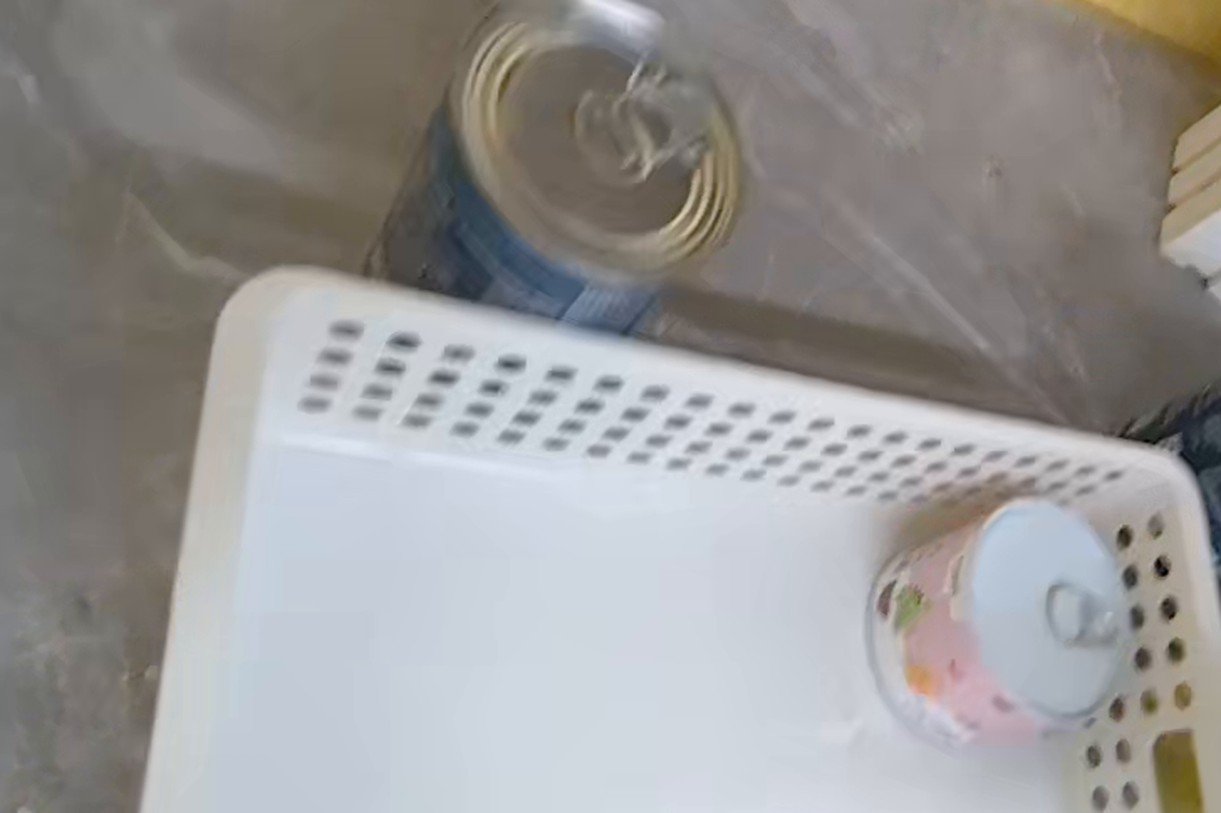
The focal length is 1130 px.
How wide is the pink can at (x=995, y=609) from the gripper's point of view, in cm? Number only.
9.4
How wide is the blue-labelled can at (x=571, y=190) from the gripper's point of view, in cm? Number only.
8.2
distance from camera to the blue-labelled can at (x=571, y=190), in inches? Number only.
11.8
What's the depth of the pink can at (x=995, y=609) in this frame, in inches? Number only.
15.3
